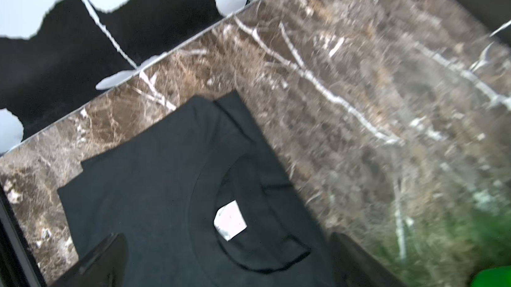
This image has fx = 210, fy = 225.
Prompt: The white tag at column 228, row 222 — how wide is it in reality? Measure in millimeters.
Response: about 30 mm

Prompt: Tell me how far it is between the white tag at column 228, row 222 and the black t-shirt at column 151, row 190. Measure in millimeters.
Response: about 90 mm

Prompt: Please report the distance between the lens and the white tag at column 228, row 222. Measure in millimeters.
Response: about 227 mm

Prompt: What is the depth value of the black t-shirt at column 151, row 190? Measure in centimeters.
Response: about 22.7 cm

